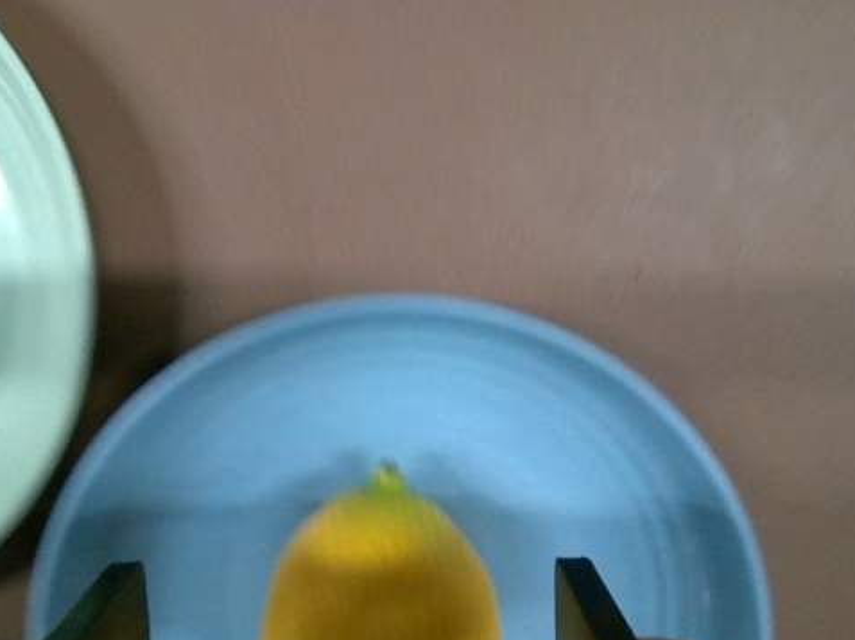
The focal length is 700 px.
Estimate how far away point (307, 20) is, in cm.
19.5
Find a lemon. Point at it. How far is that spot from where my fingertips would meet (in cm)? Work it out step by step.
Where the fingertips would meet: pixel (353, 569), depth ≈ 16.4 cm
Lemon: pixel (377, 617), depth ≈ 15.6 cm
Forward = object depth - fingertip depth = 15.6 - 16.4 = -0.8 cm
Right of the fingertips ≈ 0.6 cm
Down from the fingertips ≈ 0.8 cm
Straight-line distance = √(forward² + right² + down²) = √((-0.8)² + 0.6² + 0.8²) = 1.3 cm
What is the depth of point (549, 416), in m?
0.20
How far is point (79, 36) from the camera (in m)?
0.20
